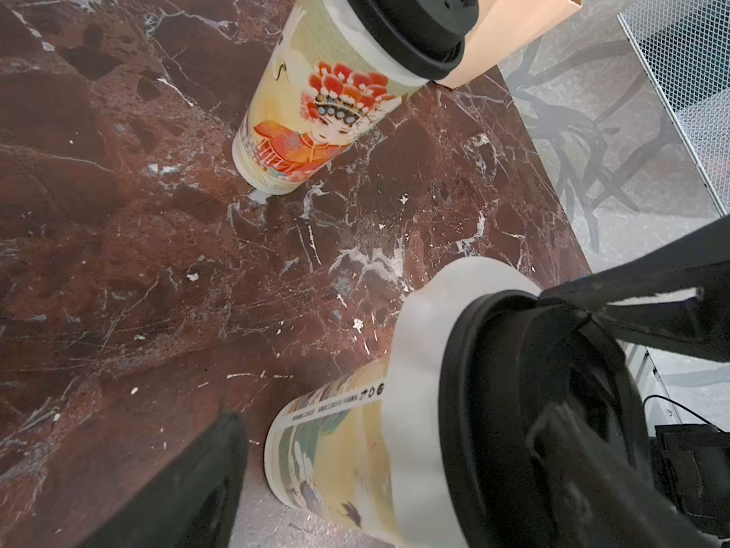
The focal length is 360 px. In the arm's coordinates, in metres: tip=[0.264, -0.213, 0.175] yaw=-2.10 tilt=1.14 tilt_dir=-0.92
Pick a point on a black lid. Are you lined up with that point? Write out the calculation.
Black lid: at (509, 406)
Going straight down, the gripper lands at: (210, 442)
Error right in the image ≈ 0.023 m
Error up in the image ≈ 0.005 m
Image right, in the arm's axes = (cos(yaw), sin(yaw)) = (cos(-2.10), sin(-2.10)) = (-0.505, -0.863)
Image up, in the arm's axes = (-sin(yaw), cos(yaw)) = (0.863, -0.505)
Move = error right · image right + error up · image up = 0.023 · (-0.505, -0.863) + 0.005 · (0.863, -0.505) = (-0.007, -0.022) m
Goal = tip + move = (0.264, -0.213) + (-0.007, -0.022) = (0.257, -0.235) m
Length of the move = √((-0.007)² + (-0.022)²) = 0.023 m
Lined up (within 0.02 m)? 0.023 ≥ 0.02, so no
